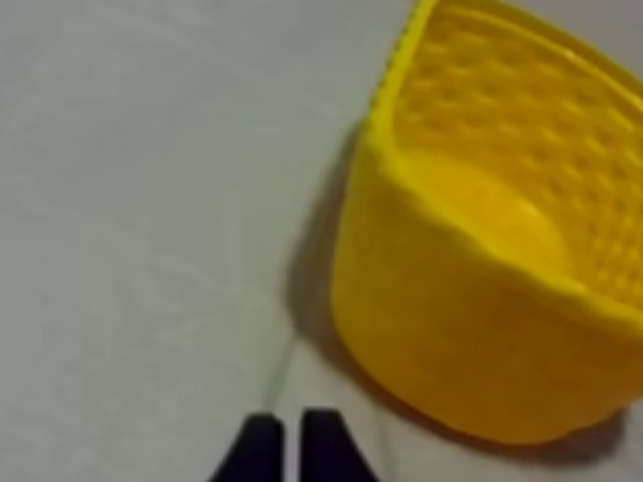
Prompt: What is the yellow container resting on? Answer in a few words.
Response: A pale, whitish surface

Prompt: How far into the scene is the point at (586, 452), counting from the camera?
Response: about 363 millimeters

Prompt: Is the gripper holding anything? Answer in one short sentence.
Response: No, the gripper isn't holding anything.

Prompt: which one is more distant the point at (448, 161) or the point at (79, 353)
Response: the point at (448, 161)

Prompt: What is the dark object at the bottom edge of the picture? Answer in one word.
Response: Gripper

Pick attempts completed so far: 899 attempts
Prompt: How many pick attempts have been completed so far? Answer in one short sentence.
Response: So far, 899 attempts have been completed.

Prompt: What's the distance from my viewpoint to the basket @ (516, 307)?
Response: about 273 millimeters

